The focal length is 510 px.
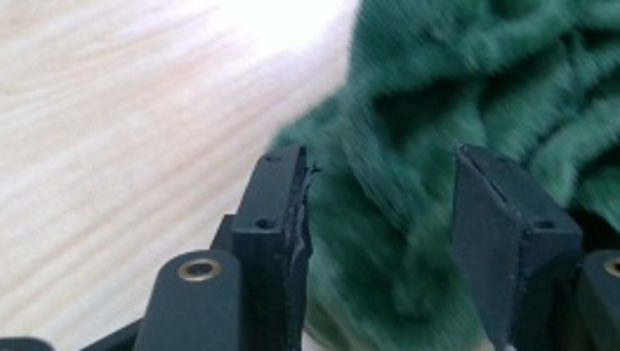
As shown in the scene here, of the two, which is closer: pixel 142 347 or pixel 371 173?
pixel 142 347

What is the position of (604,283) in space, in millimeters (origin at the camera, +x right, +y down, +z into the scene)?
(38, 14, 64)

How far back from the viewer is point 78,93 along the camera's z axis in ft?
0.833

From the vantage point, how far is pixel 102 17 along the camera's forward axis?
0.933 ft

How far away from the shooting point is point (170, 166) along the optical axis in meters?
0.225

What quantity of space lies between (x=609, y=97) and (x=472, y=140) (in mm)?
46

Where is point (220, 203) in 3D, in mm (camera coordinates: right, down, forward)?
(-37, 11, 212)

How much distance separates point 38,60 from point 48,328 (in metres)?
0.149

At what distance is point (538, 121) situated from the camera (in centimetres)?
14.8

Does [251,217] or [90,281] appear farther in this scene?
[90,281]

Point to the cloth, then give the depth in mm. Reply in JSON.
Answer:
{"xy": [536, 76], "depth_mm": 150}

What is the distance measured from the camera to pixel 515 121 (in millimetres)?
149

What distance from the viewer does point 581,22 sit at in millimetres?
148

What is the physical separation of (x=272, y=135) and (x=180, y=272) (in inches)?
6.34

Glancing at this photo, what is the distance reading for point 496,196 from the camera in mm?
84

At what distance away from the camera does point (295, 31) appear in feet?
0.872

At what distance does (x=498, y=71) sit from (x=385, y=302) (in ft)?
0.253

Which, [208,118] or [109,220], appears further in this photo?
[208,118]
